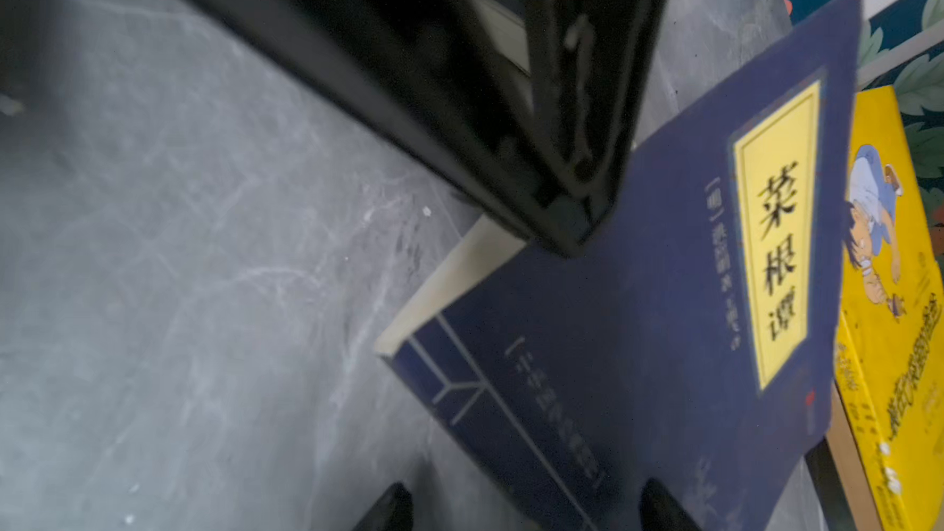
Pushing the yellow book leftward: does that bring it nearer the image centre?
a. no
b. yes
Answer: b. yes
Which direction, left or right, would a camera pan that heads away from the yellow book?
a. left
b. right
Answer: a. left
